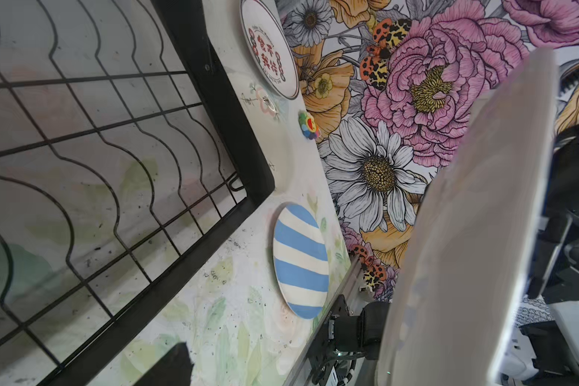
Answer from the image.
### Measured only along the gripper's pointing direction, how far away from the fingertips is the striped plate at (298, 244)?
13.9 in.

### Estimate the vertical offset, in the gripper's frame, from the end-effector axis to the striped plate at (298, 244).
7.1 in down.

